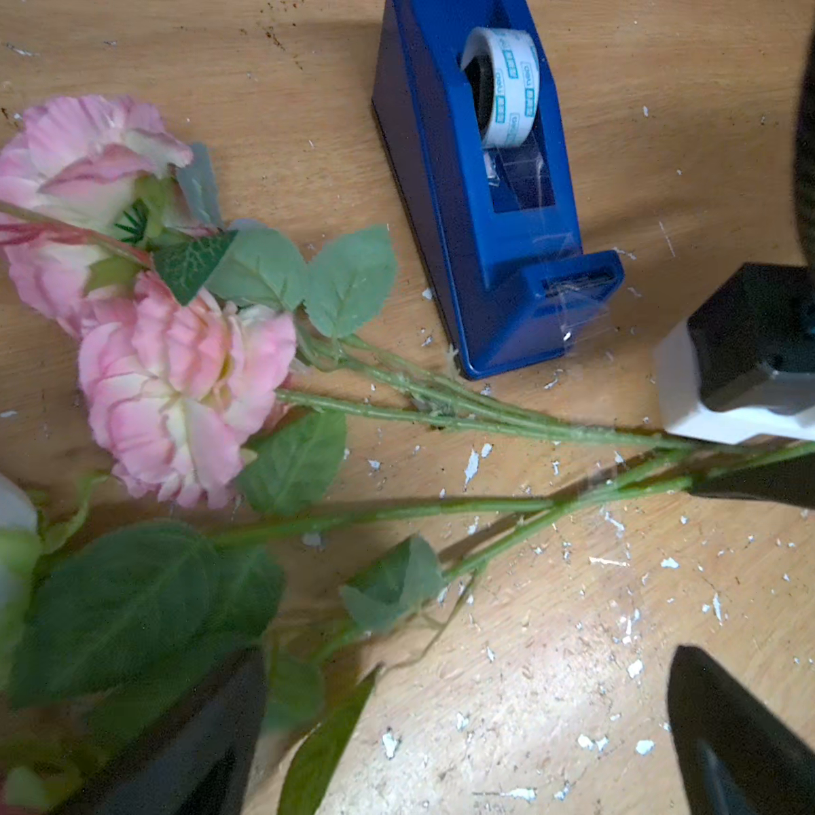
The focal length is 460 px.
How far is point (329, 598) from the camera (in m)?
0.178
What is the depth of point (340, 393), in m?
0.198
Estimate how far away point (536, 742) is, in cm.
18.9
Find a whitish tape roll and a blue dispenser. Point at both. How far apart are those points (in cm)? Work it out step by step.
Whitish tape roll: at (506, 46), depth ≈ 17.1 cm
Blue dispenser: at (516, 281), depth ≈ 16.5 cm
Gap across the image ≈ 8.4 cm
Depth gap = 17.1 − 16.5 = 0.6 cm
Distance = √(gap across the image² + depth gap²) = √(8.4² + 0.6²) = 8.4 cm
